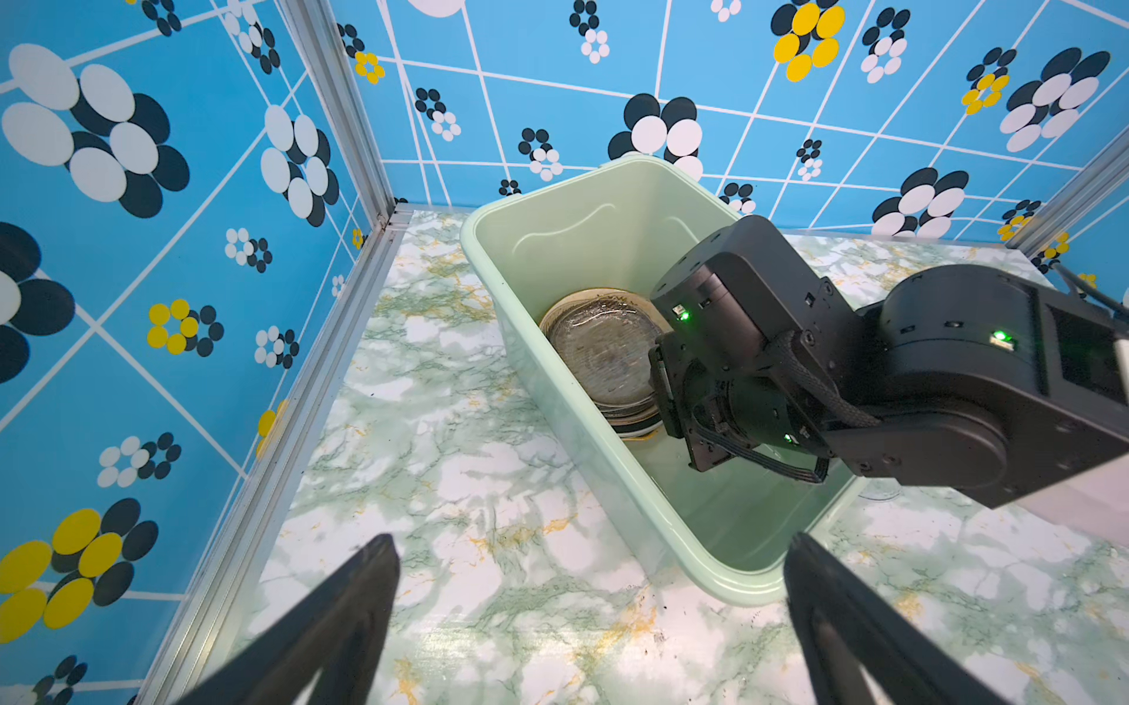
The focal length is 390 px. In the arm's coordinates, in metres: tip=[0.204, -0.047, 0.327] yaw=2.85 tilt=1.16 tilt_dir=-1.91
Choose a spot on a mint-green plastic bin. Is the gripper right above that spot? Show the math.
Mint-green plastic bin: at (605, 228)
Going straight down, the gripper lands at: (547, 645)
Offset right in the picture ≈ 0.048 m
Offset up in the picture ≈ 0.377 m
Picture right, in the arm's axes = (cos(yaw), sin(yaw)) = (cos(2.85), sin(2.85)) = (-0.958, 0.287)
Picture up, in the arm's axes = (-sin(yaw), cos(yaw)) = (-0.287, -0.958)
Move = offset right × picture right + offset up × picture up = 0.048 × (-0.958, 0.287) + 0.377 × (-0.287, -0.958) = (-0.154, -0.347) m
Goal = tip + move = (0.204, -0.047) + (-0.154, -0.347) = (0.050, -0.394) m
Distance to move = √((-0.154)² + (-0.347)²) = 0.380 m
Lined up (within 0.02 m)? 0.380 ≥ 0.02, so no
